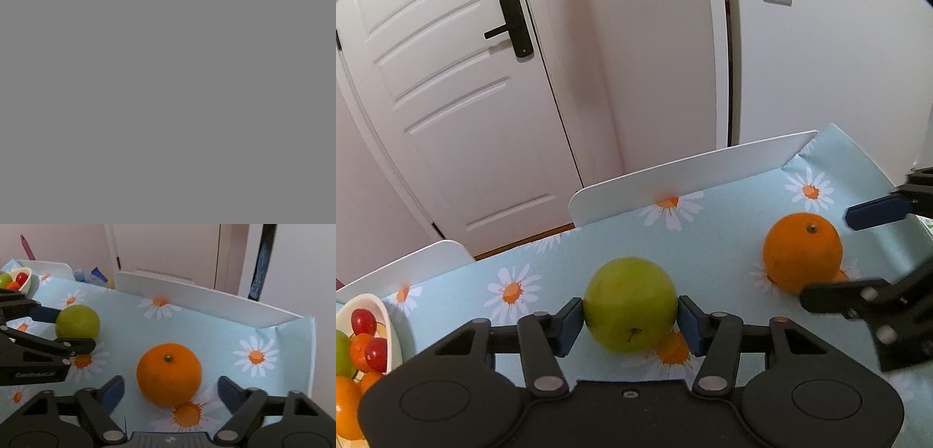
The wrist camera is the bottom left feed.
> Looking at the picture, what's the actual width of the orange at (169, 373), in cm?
Approx. 5.6 centimeters.
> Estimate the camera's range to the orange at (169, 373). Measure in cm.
Approx. 15.2 centimeters.
